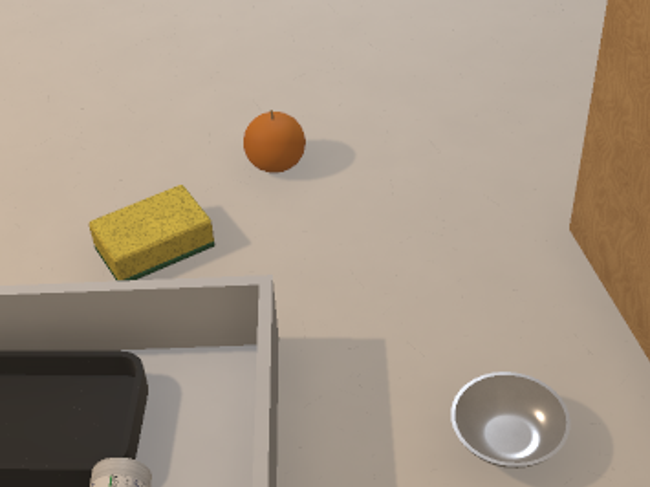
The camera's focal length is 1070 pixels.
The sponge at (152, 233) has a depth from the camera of 95.3 centimetres.
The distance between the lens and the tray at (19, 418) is 84.1 centimetres.
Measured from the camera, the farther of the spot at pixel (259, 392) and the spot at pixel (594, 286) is the spot at pixel (594, 286).
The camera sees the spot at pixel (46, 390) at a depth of 86.0 centimetres.
